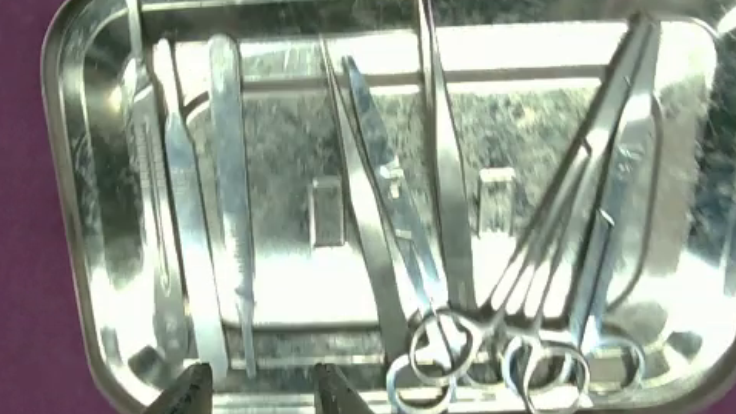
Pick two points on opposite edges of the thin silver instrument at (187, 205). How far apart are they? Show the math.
Actual size: about 12.7 cm
Edges: (161, 40), (216, 381)
Size in the image = sqrt((216 - 161)^2 + (381 - 40)^2) = 345 px
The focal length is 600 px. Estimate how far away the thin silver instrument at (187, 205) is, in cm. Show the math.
Depth = focal length * actual size / size in the image = 600 * 12.7 / 345 = 22.1 cm
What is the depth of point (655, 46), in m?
0.195
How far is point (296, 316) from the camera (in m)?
0.229
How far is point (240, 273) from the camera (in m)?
0.225
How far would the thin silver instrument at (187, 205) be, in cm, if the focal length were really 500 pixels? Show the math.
Depth = focal length * actual size / size in the image = 500 * 12.7 / 345 = 18.4 cm
